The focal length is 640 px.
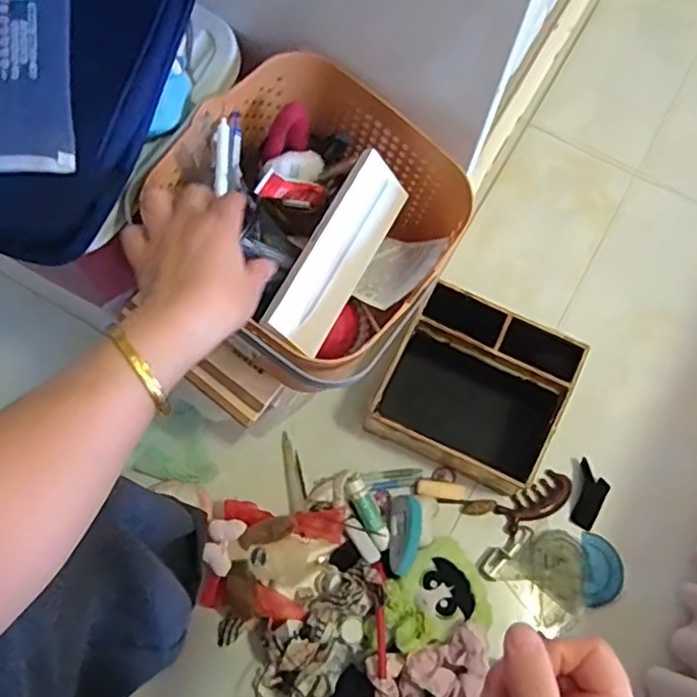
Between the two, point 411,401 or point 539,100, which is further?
point 539,100

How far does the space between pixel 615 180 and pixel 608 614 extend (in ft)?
2.12

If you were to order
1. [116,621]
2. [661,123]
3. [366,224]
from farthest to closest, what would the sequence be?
[661,123]
[366,224]
[116,621]

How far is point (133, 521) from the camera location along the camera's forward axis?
54.6 centimetres

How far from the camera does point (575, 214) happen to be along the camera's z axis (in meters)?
0.99

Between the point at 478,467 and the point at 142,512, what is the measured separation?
0.45 metres

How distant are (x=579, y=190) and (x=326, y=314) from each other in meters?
0.61

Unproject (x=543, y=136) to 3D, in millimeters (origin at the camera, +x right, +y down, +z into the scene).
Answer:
(304, -326, 1048)

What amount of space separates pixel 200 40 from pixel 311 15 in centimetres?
10.4

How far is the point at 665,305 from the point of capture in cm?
96.7

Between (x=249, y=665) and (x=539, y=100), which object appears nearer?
(x=249, y=665)

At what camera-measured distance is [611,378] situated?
916mm

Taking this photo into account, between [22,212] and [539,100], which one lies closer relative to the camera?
[22,212]

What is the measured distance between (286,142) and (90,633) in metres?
0.45

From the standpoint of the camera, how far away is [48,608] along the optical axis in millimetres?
366

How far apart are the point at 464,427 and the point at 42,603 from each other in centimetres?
62.7

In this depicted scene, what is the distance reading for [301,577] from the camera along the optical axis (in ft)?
2.53

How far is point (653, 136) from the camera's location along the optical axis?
3.477 feet

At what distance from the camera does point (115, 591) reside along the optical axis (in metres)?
0.45

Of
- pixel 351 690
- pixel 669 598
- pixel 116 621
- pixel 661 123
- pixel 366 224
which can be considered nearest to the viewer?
pixel 116 621

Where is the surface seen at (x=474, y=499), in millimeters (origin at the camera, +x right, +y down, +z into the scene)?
(165, 202, 827)

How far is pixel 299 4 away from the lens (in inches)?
22.69

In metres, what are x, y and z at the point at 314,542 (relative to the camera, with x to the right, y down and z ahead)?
(-0.044, 0.247, 0.780)
